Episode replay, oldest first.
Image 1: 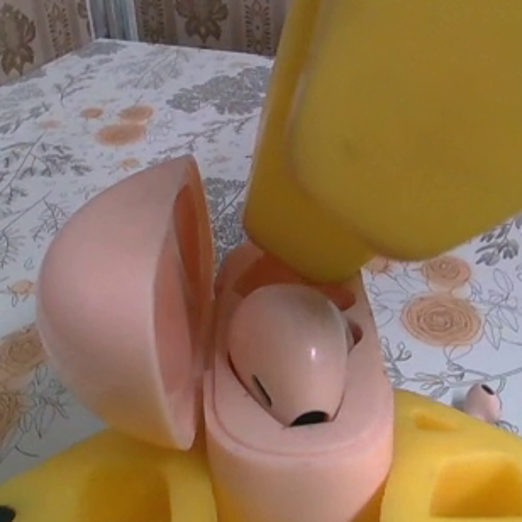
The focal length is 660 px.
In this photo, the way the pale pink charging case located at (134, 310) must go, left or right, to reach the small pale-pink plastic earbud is right.
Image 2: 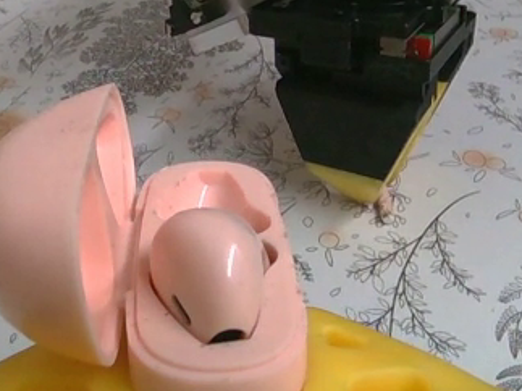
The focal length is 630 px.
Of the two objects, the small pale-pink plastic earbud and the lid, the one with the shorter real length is the small pale-pink plastic earbud.
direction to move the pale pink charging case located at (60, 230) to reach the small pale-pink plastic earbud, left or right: right
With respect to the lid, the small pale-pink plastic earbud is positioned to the right in the frame.
